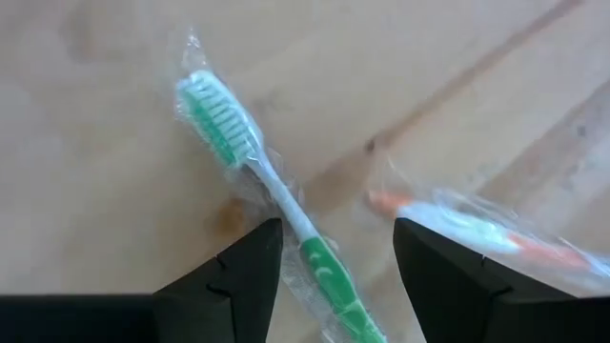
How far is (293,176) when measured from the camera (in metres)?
0.109

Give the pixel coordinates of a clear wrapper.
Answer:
[272, 194]

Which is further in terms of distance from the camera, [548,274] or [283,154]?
[548,274]

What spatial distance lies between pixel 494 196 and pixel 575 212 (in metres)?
0.046

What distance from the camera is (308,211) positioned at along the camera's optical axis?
0.111m

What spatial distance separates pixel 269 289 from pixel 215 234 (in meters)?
0.029

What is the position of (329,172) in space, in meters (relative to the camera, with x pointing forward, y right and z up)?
(0.112, 0.008, 0.001)

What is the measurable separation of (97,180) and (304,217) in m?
0.066

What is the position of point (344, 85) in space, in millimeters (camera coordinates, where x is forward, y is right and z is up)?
(111, 13, 32)

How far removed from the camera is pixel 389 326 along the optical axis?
0.122 metres

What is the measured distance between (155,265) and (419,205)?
98 millimetres

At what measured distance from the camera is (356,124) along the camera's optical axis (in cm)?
11.3

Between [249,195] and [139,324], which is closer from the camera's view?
[139,324]

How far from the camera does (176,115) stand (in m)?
0.099

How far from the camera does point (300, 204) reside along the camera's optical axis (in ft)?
0.362

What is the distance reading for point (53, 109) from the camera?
91 millimetres

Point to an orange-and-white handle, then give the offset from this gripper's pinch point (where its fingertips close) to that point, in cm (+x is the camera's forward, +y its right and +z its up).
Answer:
[477,224], offset (1.6, 5.9, -0.1)

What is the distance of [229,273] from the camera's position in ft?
0.218
